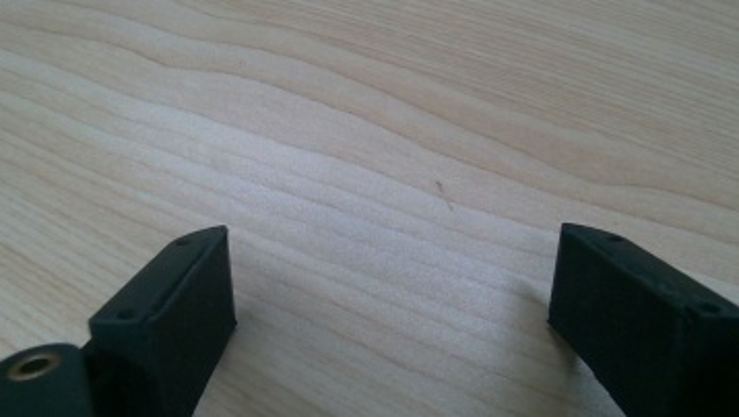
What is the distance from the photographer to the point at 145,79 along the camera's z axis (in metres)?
0.16

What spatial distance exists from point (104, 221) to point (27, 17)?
10.5cm

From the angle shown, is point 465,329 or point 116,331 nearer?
point 116,331

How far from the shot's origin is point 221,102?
0.500 ft

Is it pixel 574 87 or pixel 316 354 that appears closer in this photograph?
pixel 316 354

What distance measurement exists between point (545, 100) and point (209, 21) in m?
0.13

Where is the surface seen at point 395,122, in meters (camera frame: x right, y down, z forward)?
(0.008, -0.028, 0.148)

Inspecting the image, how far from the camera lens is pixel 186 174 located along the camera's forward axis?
136 millimetres

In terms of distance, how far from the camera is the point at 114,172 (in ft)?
0.46

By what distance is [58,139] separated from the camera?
0.476ft

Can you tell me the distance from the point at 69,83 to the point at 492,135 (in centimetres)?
14.7

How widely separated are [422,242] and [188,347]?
0.07m

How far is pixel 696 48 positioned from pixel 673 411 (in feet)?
0.48

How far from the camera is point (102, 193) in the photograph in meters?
0.14

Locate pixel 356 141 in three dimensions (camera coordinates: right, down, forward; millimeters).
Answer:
(-4, -21, 144)

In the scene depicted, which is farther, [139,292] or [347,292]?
[347,292]

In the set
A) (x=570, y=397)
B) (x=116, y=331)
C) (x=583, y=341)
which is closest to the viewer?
(x=116, y=331)

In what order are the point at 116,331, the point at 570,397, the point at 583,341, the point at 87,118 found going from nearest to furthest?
the point at 116,331
the point at 583,341
the point at 570,397
the point at 87,118

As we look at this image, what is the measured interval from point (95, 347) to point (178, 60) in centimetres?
12.7

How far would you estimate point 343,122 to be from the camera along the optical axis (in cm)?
14.8

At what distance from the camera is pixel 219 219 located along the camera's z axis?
5.25 inches

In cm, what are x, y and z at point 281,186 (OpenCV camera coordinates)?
(-2.7, -0.6, 13.5)

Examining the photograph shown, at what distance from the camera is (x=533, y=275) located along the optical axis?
126 millimetres
